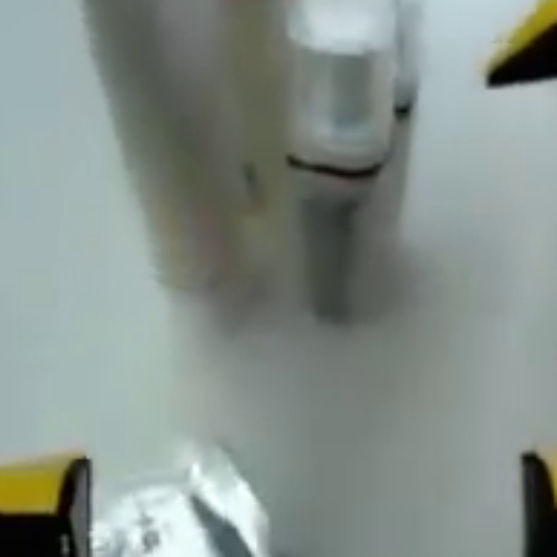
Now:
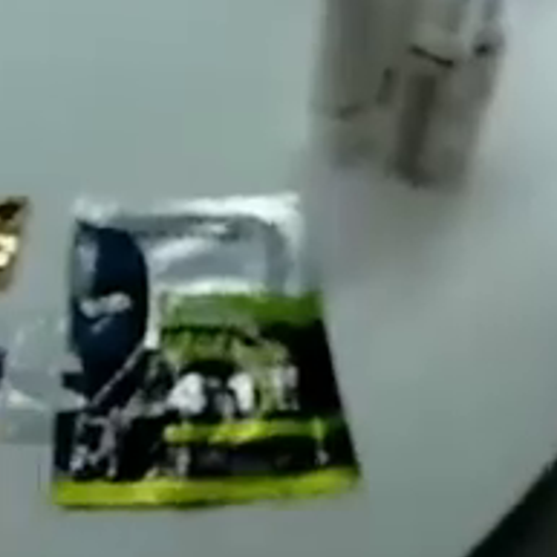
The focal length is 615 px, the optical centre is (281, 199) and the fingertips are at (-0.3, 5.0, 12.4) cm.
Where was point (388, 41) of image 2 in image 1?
[239, 132]
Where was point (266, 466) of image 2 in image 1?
out of view
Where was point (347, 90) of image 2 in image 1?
[211, 251]
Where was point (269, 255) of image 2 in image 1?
[218, 552]
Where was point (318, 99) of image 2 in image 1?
[173, 276]
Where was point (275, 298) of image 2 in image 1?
out of view
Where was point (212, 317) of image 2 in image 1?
out of view
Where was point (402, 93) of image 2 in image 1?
[293, 211]
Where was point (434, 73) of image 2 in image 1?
[349, 192]
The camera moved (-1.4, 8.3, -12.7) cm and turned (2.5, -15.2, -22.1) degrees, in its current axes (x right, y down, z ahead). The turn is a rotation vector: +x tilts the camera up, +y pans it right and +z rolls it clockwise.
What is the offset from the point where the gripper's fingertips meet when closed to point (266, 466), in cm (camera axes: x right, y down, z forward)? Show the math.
Match in image 1: out of view, so can't triangulate
Estimated depth ≈ 21.7 cm
Right of the camera ≈ -0.6 cm
Down from the camera ≈ 10.1 cm
Offset = (right, down, depth) − fingertips = (-0.6, 10.1, 21.7) − (-0.3, 5.0, 12.4) = (-0.3, 5.1, 9.3) cm
Between the fingers? no
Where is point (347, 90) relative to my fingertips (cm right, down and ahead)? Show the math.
Match in image 1: (211, 251)
Lens distortion: small
With the camera's turn undone = (211, 251) rotated by (-2.5, 15.2, 22.1) degrees = (351, 279)
Parallax in y = 279 − 90 = 189 px
Pixels from centre = 279 − 199 = 80 px
Depth = (focal length × move down − pixels from centre × move ahead) ÷ parallax = (615 × 8.3 − 80 × (-12.7)) ÷ 189 = (5104.5 − (-1016)) ÷ 189 = 6120.5 ÷ 189 = 32.4 cm
Right of the camera = (x − centre x) × depth ÷ focal length = (347 − 281) × 32.4 ÷ 615 = 3.5 cm
Down from the camera = (y − centre y) × depth ÷ focal length = (90 − 199) × 32.4 ÷ 615 = -5.7 cm
Offset = (right, down, depth) − fingertips = (3.5, -5.7, 32.4) − (-0.3, 5.0, 12.4) = (3.8, -10.7, 20.0) cm
Between the fingers? no
